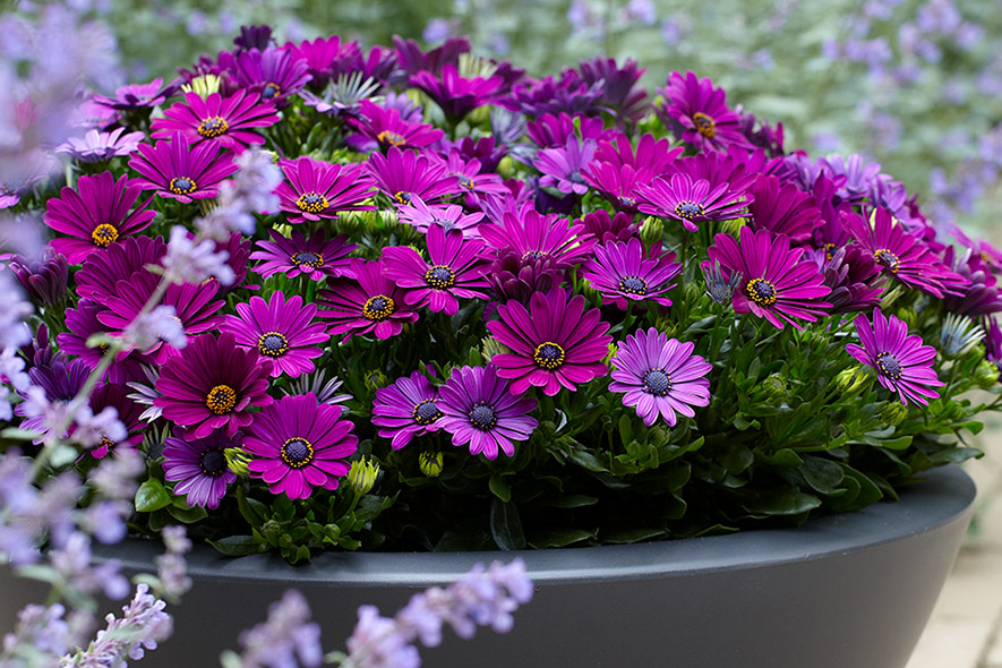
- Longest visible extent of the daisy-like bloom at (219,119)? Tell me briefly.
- About 0.08 metres, I think.
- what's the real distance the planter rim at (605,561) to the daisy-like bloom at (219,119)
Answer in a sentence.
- That's roughly 0.37 metres.
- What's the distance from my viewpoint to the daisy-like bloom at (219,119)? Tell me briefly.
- Maybe 1.41 metres.
